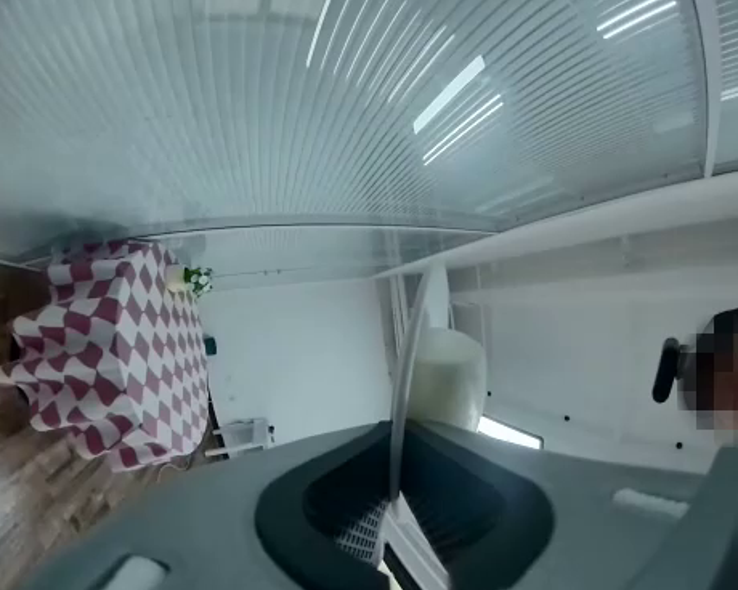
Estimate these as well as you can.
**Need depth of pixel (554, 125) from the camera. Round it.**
Approx. 40 centimetres.

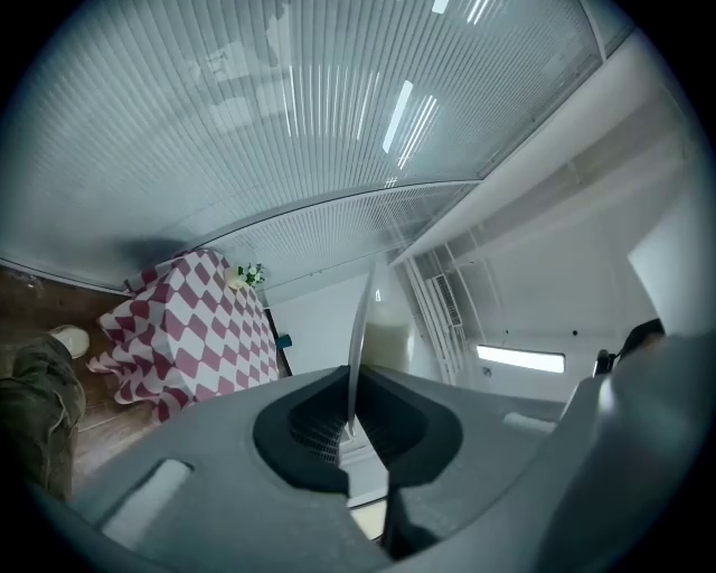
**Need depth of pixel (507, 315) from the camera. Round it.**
Approx. 197 centimetres.

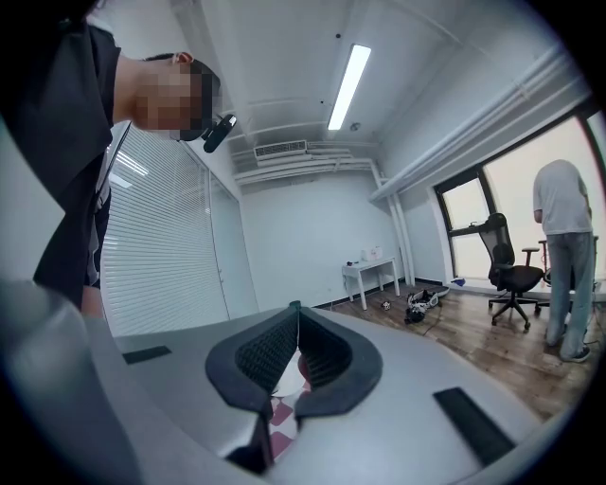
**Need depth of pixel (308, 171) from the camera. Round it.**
Approx. 274 centimetres.

